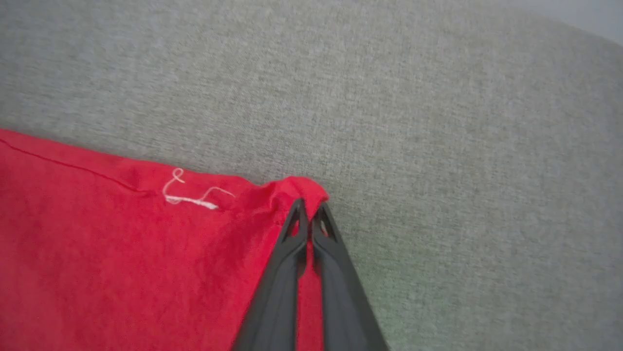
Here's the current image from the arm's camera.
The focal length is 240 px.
closer to viewer the point at 210,56 vs the point at 212,186: the point at 212,186
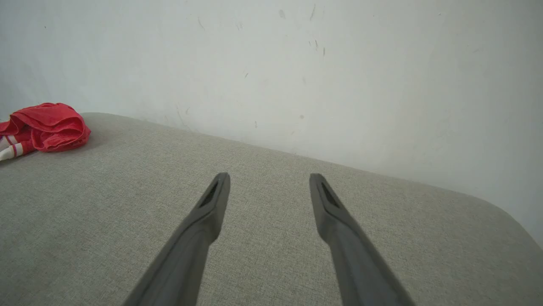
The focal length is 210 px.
closer to viewer the point at 434,82 vs the point at 308,210: the point at 308,210
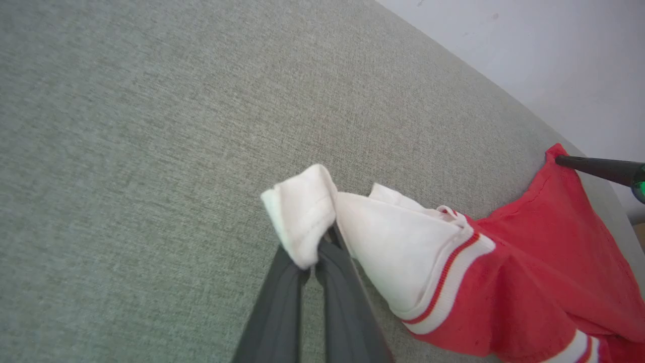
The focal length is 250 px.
closer to viewer the point at 267,297 vs the point at 378,245: the point at 267,297
